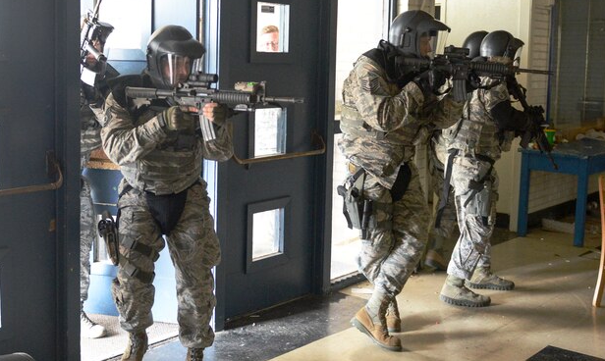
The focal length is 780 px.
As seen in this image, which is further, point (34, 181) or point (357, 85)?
point (357, 85)

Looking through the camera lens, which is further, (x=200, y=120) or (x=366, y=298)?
(x=366, y=298)

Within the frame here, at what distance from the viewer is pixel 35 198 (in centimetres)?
348

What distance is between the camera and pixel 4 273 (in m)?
3.39

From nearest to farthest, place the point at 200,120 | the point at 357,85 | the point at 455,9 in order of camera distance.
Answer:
the point at 200,120 < the point at 357,85 < the point at 455,9

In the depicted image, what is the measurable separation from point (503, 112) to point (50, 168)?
3010 mm

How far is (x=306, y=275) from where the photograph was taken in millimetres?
5216

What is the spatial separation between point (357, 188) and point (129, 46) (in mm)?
1542

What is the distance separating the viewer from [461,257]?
5248mm

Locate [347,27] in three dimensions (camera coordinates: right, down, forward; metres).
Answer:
(0.31, -1.05, 5.39)

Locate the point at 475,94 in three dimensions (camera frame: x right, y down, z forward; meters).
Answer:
(1.14, -0.57, 5.27)

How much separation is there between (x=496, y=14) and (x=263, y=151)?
142 inches

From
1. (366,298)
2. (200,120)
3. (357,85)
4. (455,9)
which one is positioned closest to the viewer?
(200,120)

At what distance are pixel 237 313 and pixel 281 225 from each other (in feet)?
2.09

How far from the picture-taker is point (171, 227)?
361cm

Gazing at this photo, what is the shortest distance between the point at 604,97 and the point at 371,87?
606cm

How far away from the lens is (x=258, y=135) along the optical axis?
4.72 meters

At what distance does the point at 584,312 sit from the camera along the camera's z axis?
5.21m

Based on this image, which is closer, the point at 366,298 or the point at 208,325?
the point at 208,325

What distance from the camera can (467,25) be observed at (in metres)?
7.59

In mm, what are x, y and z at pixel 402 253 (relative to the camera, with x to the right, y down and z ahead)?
(538, 396, 4376)

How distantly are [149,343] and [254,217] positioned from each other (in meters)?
1.00

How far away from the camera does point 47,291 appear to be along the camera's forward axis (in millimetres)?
3599
